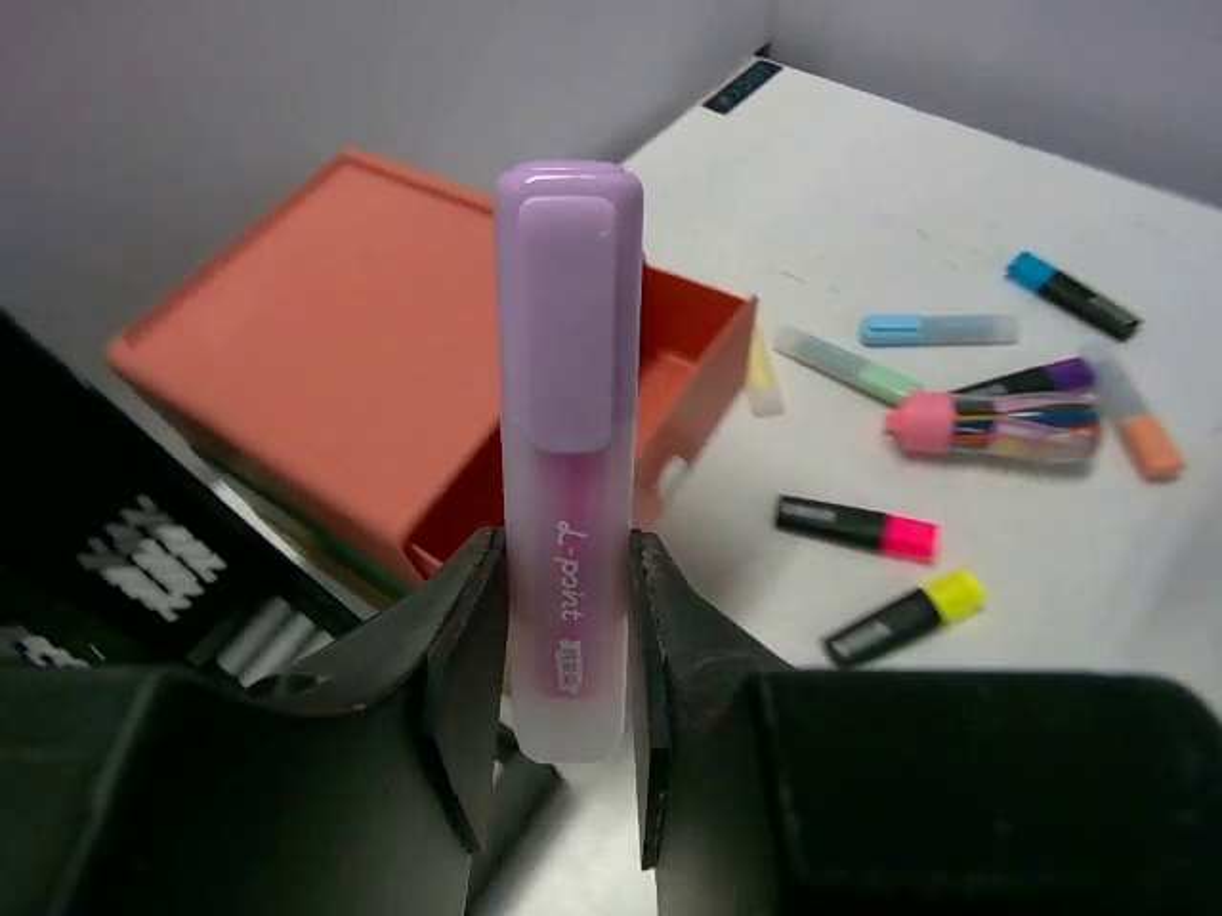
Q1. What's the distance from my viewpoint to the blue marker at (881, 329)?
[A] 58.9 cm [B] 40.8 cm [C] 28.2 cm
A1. [A] 58.9 cm

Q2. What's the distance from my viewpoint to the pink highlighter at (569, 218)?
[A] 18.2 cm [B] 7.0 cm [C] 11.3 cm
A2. [C] 11.3 cm

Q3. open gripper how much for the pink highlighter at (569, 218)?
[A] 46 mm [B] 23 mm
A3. [B] 23 mm

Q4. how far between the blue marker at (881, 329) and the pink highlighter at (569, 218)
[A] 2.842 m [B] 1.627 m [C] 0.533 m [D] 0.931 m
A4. [C] 0.533 m

